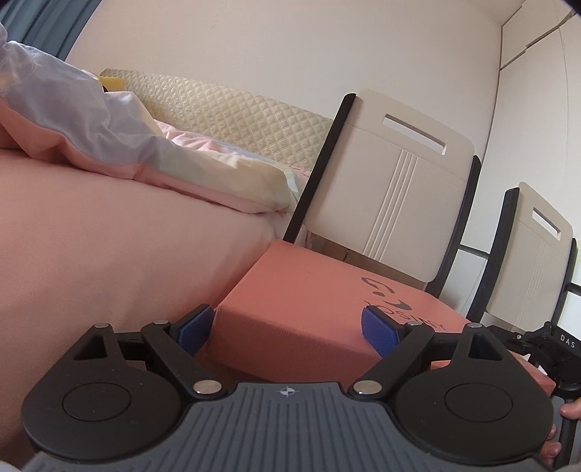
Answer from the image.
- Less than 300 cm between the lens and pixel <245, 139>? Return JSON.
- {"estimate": true}
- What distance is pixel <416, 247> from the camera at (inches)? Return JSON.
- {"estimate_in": 19.2}
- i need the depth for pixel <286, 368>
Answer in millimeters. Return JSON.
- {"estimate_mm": 136}
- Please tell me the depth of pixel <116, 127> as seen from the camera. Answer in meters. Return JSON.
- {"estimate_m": 0.271}
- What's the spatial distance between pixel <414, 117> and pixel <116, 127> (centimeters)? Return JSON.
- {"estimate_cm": 54.4}
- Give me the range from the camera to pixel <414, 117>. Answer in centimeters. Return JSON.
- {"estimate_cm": 48.4}
